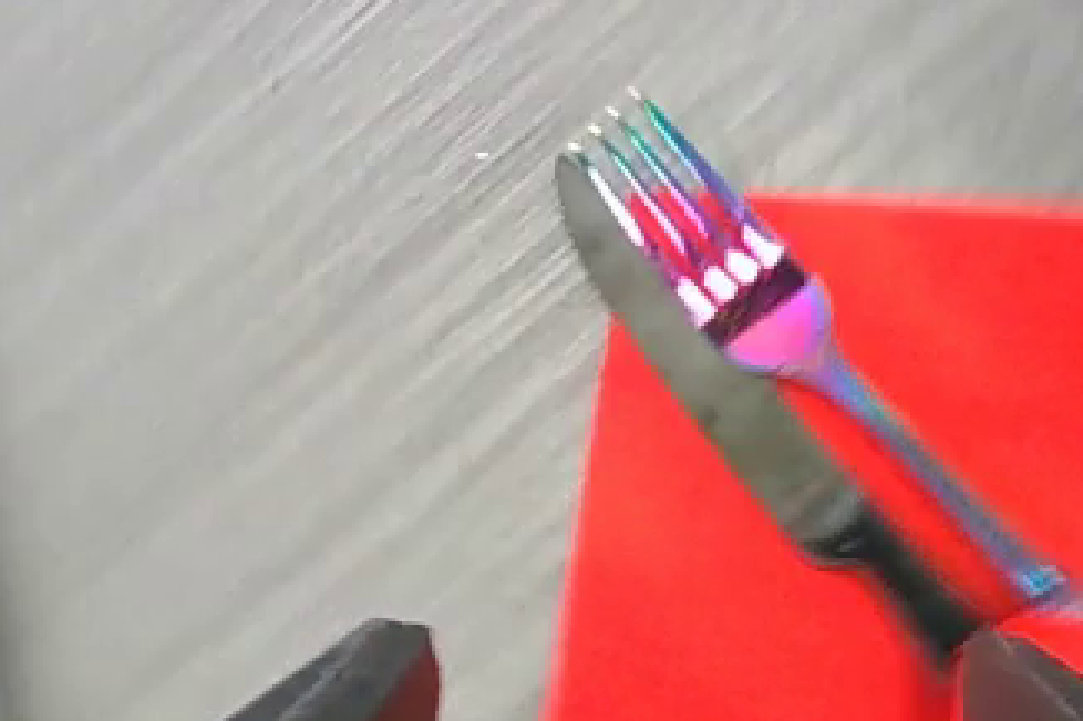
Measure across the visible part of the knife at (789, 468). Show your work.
Actual span ~ 14.0 cm
Edges: (561, 204), (952, 657)
Apparent span = sqrt((952 - 561)**2 + (657 - 204)**2) = 598 px
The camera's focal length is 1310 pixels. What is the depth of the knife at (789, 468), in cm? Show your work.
Depth = focal length * actual span / apparent span = 1310 * 14.0 / 598 = 30.7 cm
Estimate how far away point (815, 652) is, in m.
0.28
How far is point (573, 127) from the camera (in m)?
0.32
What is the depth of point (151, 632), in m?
0.32
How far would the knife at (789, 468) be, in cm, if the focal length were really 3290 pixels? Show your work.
Depth = focal length * actual span / apparent span = 3290 * 14.0 / 598 = 77.0 cm
